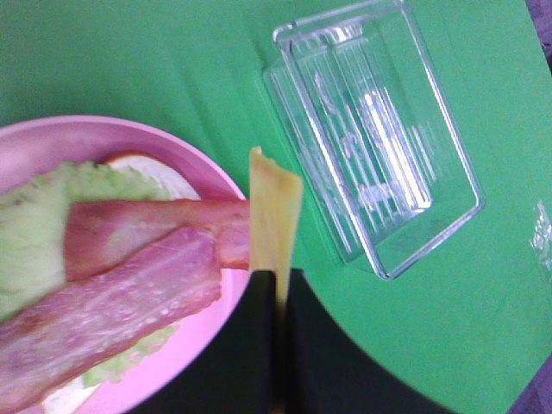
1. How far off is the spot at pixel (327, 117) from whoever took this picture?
35.6 centimetres
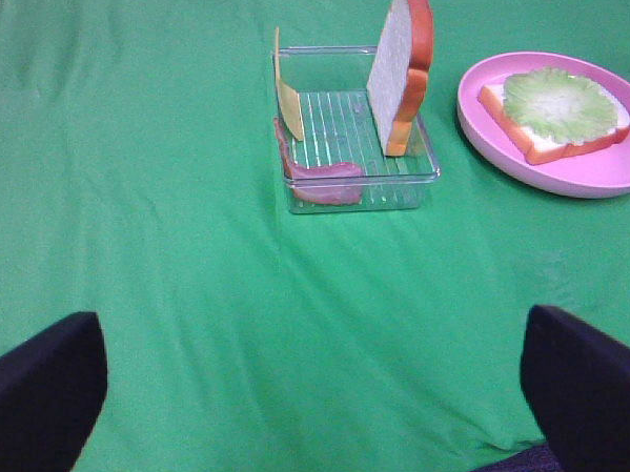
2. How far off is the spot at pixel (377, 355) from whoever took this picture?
38.2 centimetres
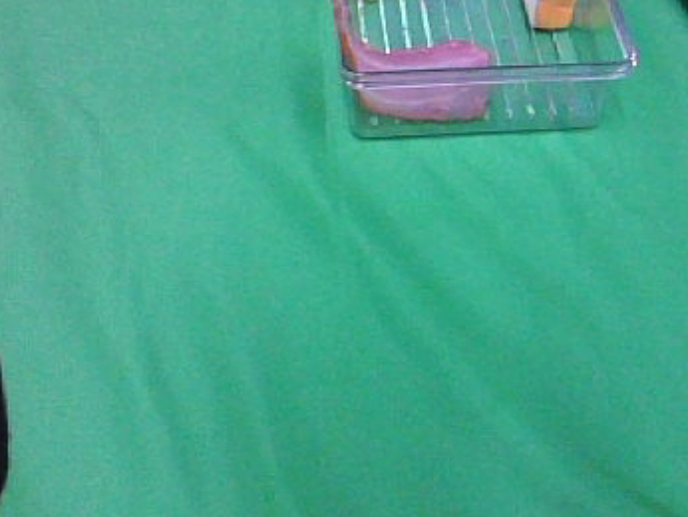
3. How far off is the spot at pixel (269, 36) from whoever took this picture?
49.0 centimetres
